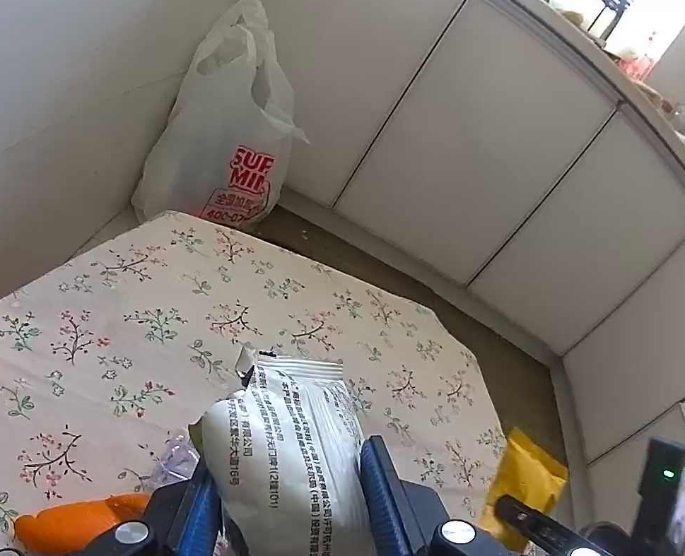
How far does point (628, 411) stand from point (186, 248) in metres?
1.001

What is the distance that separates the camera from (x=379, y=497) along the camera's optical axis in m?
0.089

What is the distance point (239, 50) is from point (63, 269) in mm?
509

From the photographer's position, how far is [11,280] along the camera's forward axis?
1.598 ft

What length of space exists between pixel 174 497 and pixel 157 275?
359mm

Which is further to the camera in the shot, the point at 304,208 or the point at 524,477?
the point at 304,208

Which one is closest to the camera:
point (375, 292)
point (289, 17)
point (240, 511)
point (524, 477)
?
point (240, 511)

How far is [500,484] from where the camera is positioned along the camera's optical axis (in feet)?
0.962

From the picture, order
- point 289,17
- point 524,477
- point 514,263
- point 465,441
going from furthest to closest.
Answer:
point 514,263 → point 289,17 → point 465,441 → point 524,477

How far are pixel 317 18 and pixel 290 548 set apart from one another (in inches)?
36.43

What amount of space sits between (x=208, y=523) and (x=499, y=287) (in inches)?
43.73

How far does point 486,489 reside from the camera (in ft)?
1.366

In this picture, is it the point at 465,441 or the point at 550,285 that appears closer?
the point at 465,441

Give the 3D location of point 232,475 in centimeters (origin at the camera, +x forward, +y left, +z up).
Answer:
(9.3, 2.6, -4.6)

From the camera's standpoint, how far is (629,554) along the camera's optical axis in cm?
17.0

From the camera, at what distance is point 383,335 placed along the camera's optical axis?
20.15 inches

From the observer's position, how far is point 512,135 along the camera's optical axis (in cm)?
87.4

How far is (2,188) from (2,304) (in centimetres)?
19.5

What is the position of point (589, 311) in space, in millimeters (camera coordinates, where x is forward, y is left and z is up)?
(1085, -696, -70)

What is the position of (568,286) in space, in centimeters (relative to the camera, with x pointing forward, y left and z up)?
(105.5, -60.2, -0.3)

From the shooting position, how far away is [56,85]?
40.2 centimetres

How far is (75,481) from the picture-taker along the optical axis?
0.230 meters

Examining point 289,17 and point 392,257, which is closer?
point 289,17
